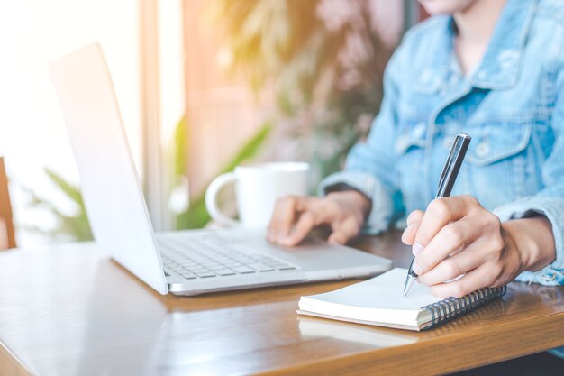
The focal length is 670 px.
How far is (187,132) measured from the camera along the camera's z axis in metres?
2.47

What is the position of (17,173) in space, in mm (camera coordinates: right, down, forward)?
(-880, -48, 2229)

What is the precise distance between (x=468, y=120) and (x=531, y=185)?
16cm

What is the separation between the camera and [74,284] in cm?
84

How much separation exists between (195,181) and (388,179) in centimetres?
124

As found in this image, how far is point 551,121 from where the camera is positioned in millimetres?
1116

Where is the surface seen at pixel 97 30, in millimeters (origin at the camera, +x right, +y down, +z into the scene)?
(-640, -548, 2326)

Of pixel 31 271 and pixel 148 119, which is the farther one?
pixel 148 119

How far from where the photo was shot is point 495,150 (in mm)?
1155

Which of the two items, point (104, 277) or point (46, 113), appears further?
point (46, 113)

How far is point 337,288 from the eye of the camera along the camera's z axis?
2.60 ft

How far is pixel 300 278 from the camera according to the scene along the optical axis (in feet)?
2.63

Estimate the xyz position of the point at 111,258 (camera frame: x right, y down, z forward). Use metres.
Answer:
(-0.26, 0.11, 1.01)

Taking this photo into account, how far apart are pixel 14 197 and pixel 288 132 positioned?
1.06m

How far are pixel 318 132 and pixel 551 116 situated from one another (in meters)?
1.66

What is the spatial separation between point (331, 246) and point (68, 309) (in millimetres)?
415

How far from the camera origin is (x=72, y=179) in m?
2.30

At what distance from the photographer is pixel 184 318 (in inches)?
26.6

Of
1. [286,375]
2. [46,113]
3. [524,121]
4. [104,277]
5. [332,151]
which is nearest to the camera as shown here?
[286,375]

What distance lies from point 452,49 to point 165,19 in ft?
4.63

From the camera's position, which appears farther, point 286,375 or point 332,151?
point 332,151

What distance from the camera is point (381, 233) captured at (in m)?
1.20

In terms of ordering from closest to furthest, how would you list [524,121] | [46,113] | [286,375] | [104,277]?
[286,375] → [104,277] → [524,121] → [46,113]
